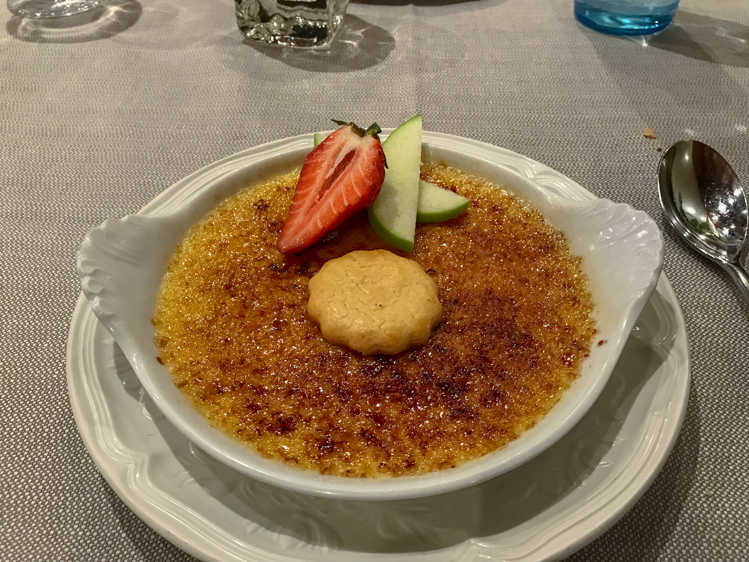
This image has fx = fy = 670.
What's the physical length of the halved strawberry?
50 mm
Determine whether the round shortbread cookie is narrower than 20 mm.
No
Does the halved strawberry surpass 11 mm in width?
Yes
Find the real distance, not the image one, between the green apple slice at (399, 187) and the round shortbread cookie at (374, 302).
50 mm
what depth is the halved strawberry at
212 mm
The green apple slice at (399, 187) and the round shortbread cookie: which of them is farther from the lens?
The green apple slice
